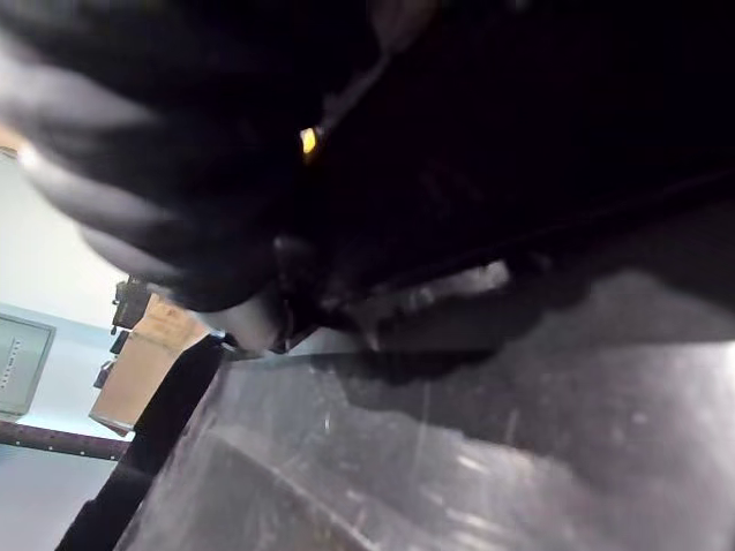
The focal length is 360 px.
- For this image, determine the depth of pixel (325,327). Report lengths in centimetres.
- Looks like 10.8 centimetres.
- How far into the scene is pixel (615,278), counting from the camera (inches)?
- Its depth is about 2.1 inches.
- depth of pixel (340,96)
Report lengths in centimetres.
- The depth is 6.9 centimetres.
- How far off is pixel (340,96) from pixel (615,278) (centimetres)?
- ~5.5 centimetres
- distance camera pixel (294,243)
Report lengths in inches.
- Around 3.6 inches.
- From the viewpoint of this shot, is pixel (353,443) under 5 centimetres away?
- no
